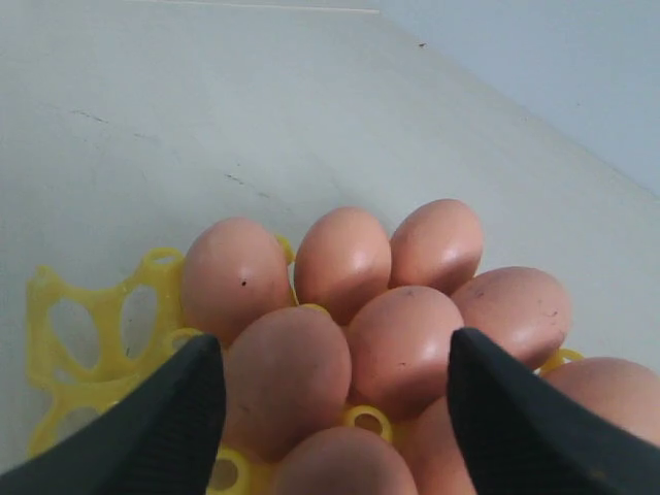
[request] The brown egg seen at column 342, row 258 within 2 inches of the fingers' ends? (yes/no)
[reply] No.
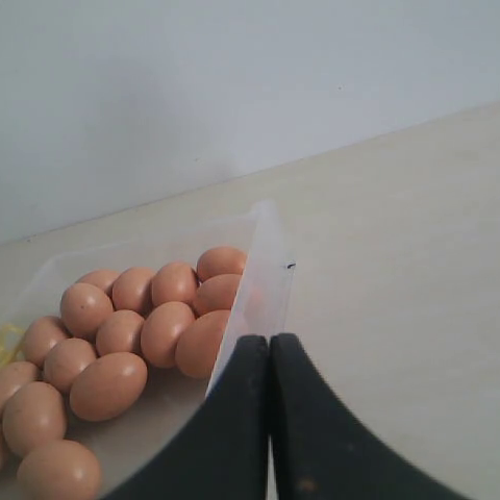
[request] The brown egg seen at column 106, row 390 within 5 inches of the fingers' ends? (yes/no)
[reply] No.
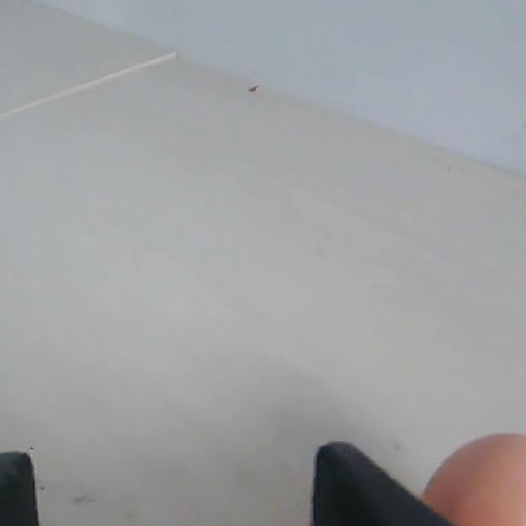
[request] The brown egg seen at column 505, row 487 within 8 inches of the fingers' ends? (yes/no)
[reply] Yes.
